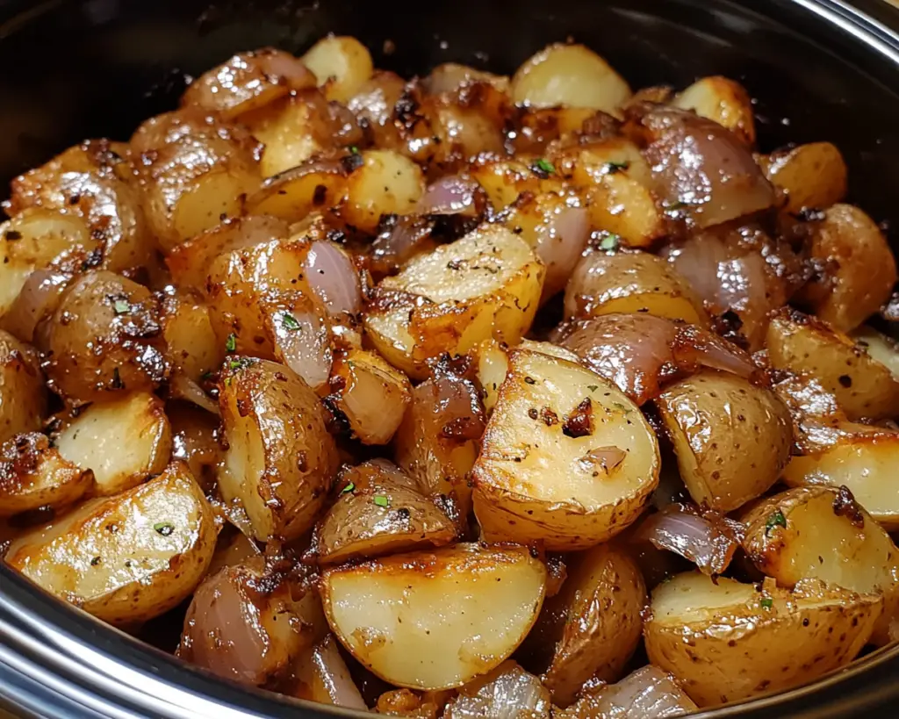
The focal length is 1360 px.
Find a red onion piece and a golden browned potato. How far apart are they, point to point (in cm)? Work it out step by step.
Red onion piece: pixel (334, 278), depth ≈ 35.0 cm
Golden browned potato: pixel (753, 635), depth ≈ 28.9 cm
Gap across the image ≈ 12.3 cm
Depth gap = 35.0 - 28.9 = 6.1 cm
Total distance = √(gap across the image² + depth gap²) = √(12.3² + 6.1²) = 13.7 cm
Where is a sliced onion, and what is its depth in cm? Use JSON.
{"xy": [694, 536], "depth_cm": 31.0}
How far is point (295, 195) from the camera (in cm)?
37.9
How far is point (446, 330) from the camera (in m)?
0.338
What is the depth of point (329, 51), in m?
0.451
